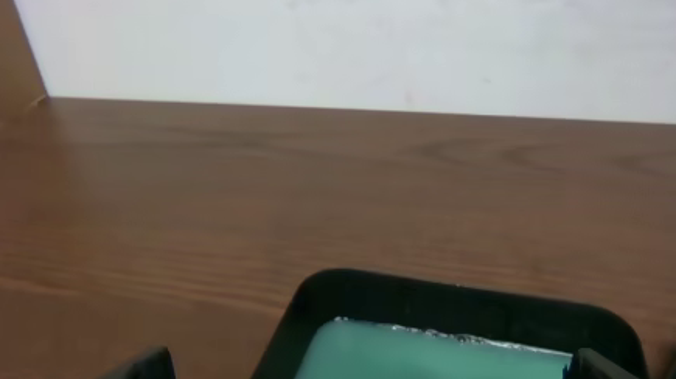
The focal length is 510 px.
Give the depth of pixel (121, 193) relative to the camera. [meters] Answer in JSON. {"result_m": 0.483}
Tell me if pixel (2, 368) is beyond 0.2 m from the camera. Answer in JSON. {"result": true}
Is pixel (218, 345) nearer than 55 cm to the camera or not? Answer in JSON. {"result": true}
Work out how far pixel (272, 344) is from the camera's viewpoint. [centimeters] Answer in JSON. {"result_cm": 29.8}
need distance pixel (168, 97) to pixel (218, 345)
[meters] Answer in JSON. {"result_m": 0.442}
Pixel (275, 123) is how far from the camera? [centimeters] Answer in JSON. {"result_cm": 60.0}
